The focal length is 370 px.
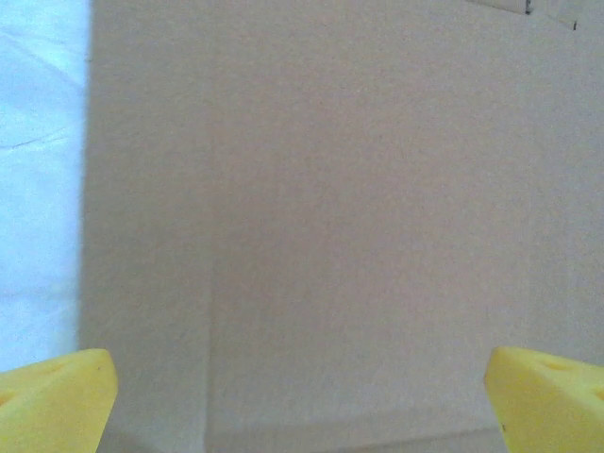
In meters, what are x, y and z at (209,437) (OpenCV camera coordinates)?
(-0.031, 0.075, 0.131)

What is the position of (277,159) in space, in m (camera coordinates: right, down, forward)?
(-0.007, -0.025, 0.139)

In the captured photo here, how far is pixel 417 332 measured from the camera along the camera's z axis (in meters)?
0.159

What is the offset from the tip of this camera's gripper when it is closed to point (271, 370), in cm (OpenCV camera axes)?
(-1.0, 1.8, 4.5)

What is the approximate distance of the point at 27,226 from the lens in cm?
11.3

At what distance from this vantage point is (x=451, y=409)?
165mm

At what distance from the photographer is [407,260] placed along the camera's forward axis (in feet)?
0.514

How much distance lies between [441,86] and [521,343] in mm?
128

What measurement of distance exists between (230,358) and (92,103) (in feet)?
0.322

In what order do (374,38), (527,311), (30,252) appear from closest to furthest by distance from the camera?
(30,252)
(374,38)
(527,311)

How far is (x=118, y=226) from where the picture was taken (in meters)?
0.121

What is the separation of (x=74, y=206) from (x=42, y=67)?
4.4 cm

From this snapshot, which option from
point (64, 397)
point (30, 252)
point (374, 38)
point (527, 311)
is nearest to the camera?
point (64, 397)

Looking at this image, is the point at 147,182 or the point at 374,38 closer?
the point at 147,182

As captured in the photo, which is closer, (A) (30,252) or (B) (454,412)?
(A) (30,252)

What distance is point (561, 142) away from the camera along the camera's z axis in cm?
18.6

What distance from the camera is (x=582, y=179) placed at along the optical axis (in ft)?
0.626

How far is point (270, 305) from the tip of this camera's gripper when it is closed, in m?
0.047

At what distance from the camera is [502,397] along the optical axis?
0.087m

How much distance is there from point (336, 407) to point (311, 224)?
74 millimetres

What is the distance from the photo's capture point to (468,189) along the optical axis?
167mm

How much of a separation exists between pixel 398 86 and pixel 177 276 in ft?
0.382

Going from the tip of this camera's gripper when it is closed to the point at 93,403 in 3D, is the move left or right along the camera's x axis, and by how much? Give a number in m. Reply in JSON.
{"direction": "left", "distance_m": 0.048}

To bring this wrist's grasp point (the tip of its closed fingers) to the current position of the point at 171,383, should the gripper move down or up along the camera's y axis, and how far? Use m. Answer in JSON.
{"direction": "down", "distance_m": 0.019}

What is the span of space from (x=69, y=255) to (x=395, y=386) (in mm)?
134

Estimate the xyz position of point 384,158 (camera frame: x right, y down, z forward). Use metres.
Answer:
(0.036, -0.029, 0.153)

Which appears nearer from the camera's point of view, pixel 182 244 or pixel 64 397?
pixel 64 397
